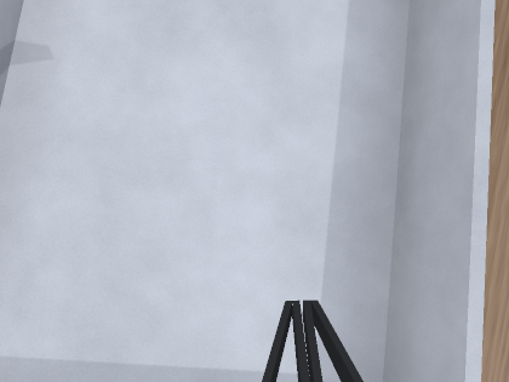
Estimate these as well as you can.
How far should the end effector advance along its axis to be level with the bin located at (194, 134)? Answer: 0.152 m
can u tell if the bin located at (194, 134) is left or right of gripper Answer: left
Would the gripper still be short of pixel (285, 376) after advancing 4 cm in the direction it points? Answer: yes
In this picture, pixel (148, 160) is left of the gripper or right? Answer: left
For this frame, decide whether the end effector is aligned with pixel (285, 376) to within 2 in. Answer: no
